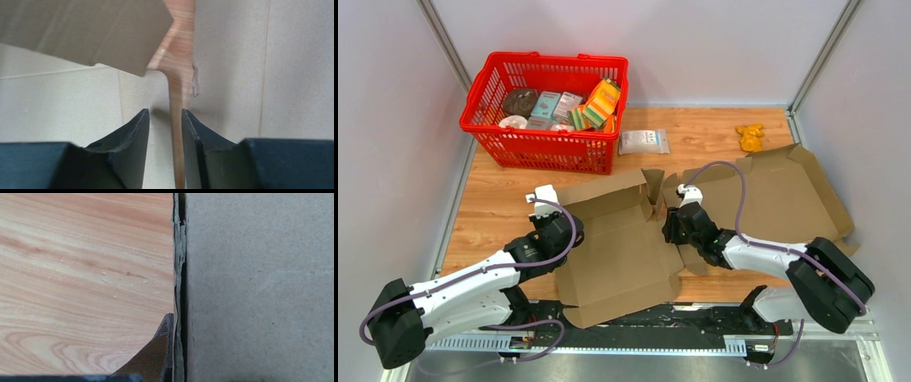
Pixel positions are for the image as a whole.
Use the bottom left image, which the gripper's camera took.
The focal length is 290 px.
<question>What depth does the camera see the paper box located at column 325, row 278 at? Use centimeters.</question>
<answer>about 6.4 cm</answer>
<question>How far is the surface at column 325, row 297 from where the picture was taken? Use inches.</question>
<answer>about 2.4 in</answer>
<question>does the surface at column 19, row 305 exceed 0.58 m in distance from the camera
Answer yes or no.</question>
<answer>no</answer>
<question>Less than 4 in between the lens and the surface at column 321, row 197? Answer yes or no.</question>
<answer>yes</answer>
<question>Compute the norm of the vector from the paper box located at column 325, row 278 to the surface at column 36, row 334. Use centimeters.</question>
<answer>about 25.2 cm</answer>
